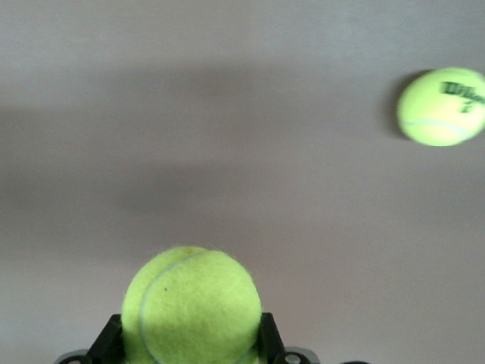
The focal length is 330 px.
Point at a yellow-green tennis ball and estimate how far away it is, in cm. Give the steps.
Pixel: (191, 311)
Edge pixels: (122, 326), (258, 326)
Size in pixels = 258 - 122 = 136 px
True size ≈ 5.6 cm
Distance from the camera = focal length · true size / size in pixels = 330 · 5.6 / 136 = 13.6 cm
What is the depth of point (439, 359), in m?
0.439
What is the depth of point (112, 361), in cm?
12.9
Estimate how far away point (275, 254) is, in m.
0.428
